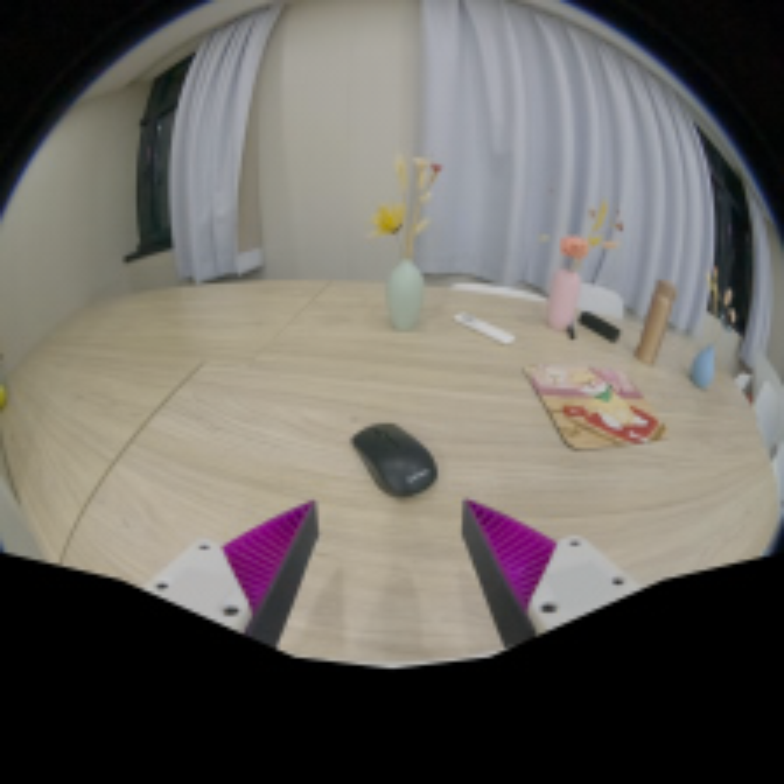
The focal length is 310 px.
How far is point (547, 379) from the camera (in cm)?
47.1
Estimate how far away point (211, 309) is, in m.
0.702
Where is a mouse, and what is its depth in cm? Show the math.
Location: (397, 463)
Edges: (373, 471), (419, 446)
Span in the image = sqrt((419 - 373)**2 + (471 - 446)**2) = 52 px
True span ~ 5.2 cm
Depth = focal length * true span / span in the image = 310 * 5.2 / 52 = 31.0 cm
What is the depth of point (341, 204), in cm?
107.2
